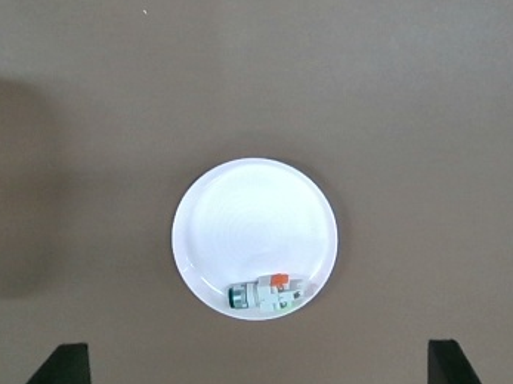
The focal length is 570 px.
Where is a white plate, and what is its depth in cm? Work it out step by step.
Location: (253, 219)
Edges: (172, 239), (336, 239)
Size in the image = 336 - 172 = 164 px
True size ~ 18.2 cm
Depth = focal length * true size / size in the image = 570 * 18.2 / 164 = 63.3 cm
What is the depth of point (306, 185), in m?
0.63
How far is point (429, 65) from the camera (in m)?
0.63
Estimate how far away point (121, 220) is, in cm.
65.4
